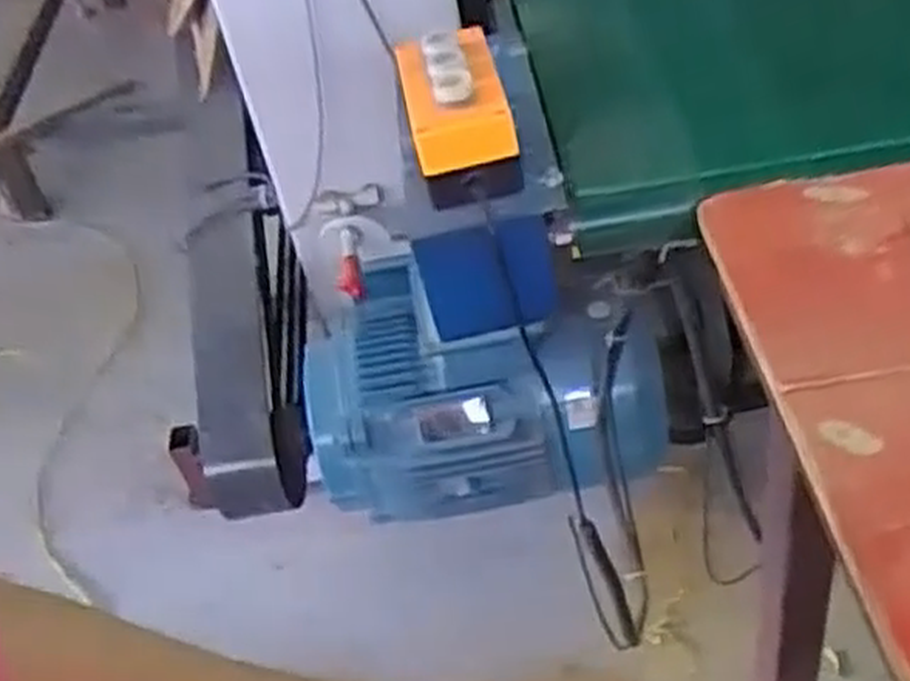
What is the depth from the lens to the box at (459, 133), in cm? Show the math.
Edge pixels: (440, 35), (478, 201)
True span across the view ≈ 12.8 cm
Apparent span = sqrt((478 - 440)^2 + (201 - 35)^2) = 170 px
Focal length ≈ 1090 px
Depth = focal length * true span / apparent span = 1090 * 12.8 / 170 = 82.1 cm
